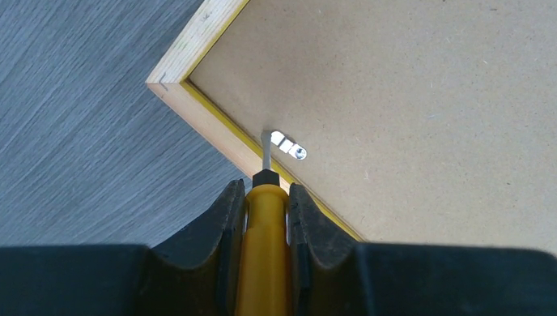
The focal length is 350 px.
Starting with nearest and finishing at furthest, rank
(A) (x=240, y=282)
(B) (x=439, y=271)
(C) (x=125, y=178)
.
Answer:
(B) (x=439, y=271)
(A) (x=240, y=282)
(C) (x=125, y=178)

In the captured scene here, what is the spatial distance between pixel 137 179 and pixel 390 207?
6.64 inches

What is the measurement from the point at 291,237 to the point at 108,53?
0.174 m

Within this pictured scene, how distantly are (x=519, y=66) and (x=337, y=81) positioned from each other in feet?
0.282

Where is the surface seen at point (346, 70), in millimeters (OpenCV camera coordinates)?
(35, -46, 181)

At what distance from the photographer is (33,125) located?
0.236 meters

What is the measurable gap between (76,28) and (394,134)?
0.637ft

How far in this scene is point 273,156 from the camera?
0.209 m

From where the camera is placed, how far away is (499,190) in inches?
7.66

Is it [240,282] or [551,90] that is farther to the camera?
[551,90]

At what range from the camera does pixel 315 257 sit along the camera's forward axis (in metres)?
0.069

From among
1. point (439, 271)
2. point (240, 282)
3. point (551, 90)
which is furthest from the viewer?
point (551, 90)

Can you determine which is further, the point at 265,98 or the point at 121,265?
the point at 265,98

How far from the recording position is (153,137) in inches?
8.88

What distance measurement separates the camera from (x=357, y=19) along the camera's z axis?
0.559 ft

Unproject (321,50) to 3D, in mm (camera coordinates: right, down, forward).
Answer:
(22, -55, 179)

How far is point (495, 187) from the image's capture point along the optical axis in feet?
0.638

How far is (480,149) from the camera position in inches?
7.36

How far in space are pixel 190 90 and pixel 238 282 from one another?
12.3cm

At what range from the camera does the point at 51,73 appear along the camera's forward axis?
0.217m

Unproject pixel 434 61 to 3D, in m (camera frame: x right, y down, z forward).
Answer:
(0.077, -0.048, 0.172)

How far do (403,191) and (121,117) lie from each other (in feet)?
0.592
